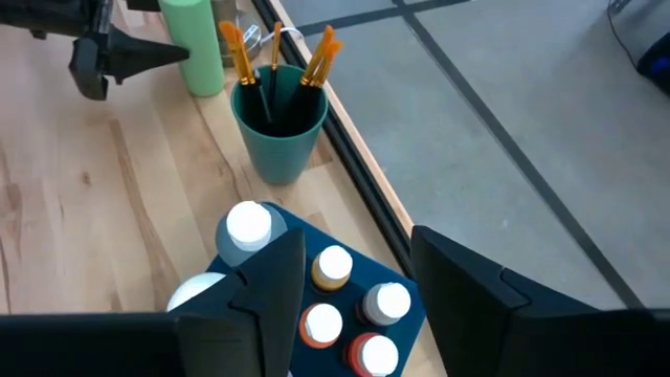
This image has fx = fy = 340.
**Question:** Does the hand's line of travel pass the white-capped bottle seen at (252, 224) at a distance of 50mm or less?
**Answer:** no

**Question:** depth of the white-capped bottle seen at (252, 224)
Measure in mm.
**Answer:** I'd say 211mm.

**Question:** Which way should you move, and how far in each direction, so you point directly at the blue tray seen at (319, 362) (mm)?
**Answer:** Slide 24mm to the left and 219mm down.

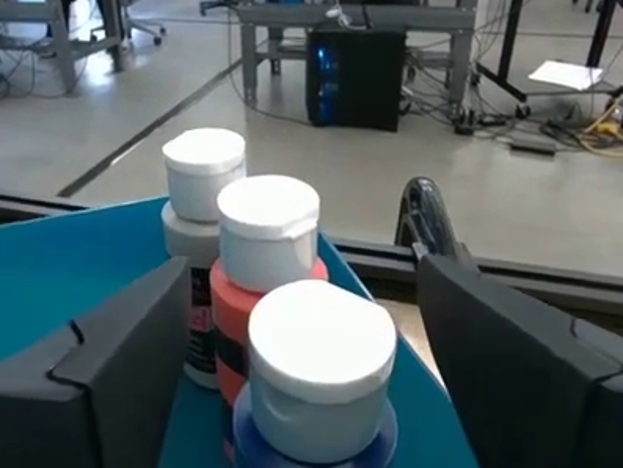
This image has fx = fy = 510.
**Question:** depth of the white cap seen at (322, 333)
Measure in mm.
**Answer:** I'd say 90mm.

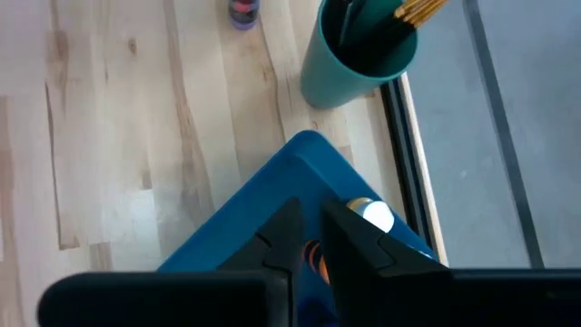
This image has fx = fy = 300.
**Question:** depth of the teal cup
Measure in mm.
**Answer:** I'd say 256mm.

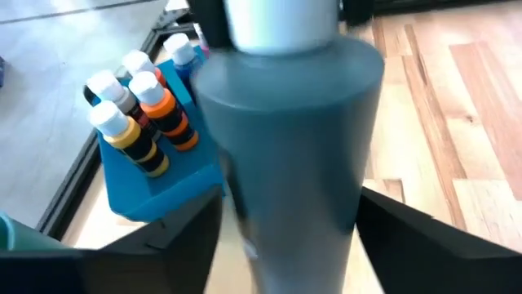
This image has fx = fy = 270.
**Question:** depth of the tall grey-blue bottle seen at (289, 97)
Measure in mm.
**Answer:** I'd say 54mm.

